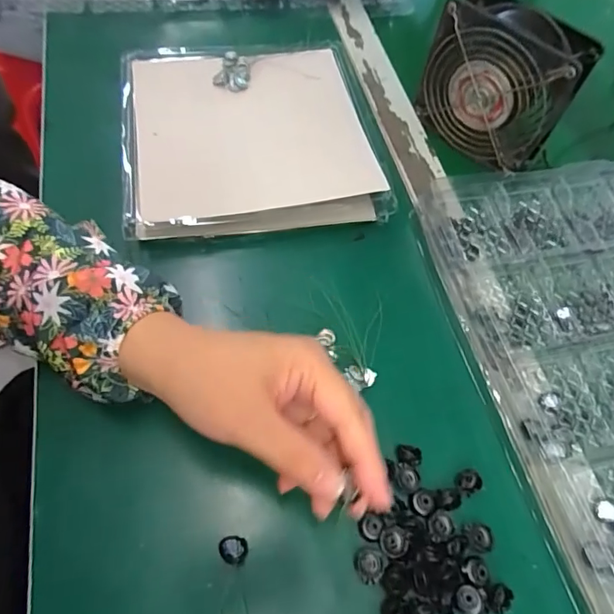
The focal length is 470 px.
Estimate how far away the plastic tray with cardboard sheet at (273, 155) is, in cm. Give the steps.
Edges: (124, 174), (385, 174)
Actual size ~ 22.6 cm
Size in the image = 385 - 124 = 261 px
Distance from the camera = focal length * actual size / size in the image = 470 * 22.6 / 261 = 40.7 cm
